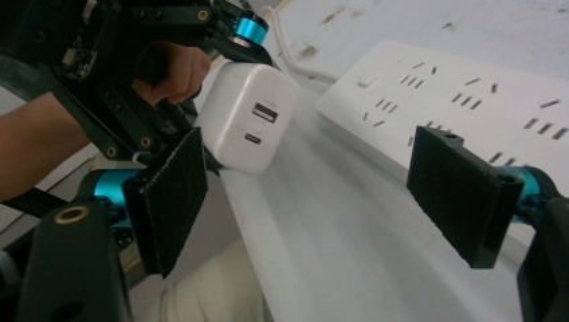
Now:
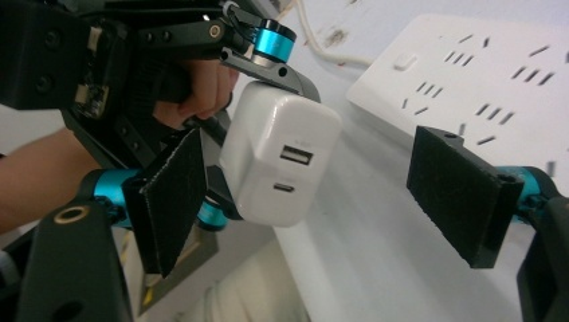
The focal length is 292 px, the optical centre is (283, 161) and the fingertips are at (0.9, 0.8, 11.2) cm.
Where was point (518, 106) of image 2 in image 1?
[455, 125]
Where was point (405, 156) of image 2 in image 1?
[365, 164]
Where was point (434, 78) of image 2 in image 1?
[390, 96]
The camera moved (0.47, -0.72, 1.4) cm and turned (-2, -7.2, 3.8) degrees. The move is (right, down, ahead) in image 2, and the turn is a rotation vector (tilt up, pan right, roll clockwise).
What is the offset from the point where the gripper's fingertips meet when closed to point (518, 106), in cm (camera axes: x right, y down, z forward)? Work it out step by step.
Same point in image 1: (455, 125)
Lens distortion: small
Without the rotation = (455, 125) rotated by (2, 7.2, -3.8) degrees = (506, 97)
Parallax in x = 506 - 518 = -12 px
Pixels from centre = 506 - 283 = 223 px
Depth = (focal length * move right - pixels from centre * move ahead) / parallax = (292 * 0.47 - 223 * 1.4) / (-12) = (137.24 - 312.2) / (-12) = -174.96 / (-12) = 14.6 cm
Right of the camera ≈ 11.9 cm
Down from the camera ≈ -2.8 cm
Offset = (right, down, depth) - fingertips = (11.9, -2.8, 14.6) - (0.9, 0.8, 11.2) = (11.0, -3.6, 3.4) cm
Between the fingers? no
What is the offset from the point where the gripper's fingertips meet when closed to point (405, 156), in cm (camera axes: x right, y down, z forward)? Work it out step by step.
Same point in image 1: (365, 164)
Lens distortion: small
Without the rotation = (365, 164) rotated by (2, 7.2, -3.8) degrees = (406, 147)
Parallax in y = 147 - 156 = -9 px, too small to triangulate
Depth by eye ≈ 19.9 cm
Right of the camera = (x - centre x) * depth / focal length = (405 - 283) * 19.9 / 292 = 8.3 cm
Down from the camera = (y - centre y) * depth / focal length = (156 - 161) * 19.9 / 292 = -0.3 cm
Offset = (right, down, depth) - fingertips = (8.3, -0.3, 19.9) - (0.9, 0.8, 11.2) = (7.4, -1.1, 8.7) cm
Between the fingers? no
